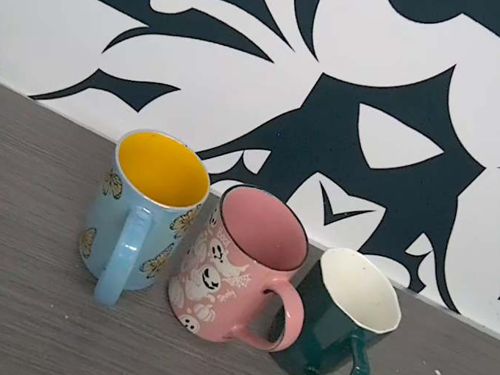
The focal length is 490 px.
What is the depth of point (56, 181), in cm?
50.4
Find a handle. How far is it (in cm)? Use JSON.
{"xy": [139, 218], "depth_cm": 37.4}
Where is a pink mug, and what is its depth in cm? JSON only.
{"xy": [266, 243], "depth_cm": 45.2}
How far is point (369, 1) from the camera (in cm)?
49.4
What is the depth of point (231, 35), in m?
0.530
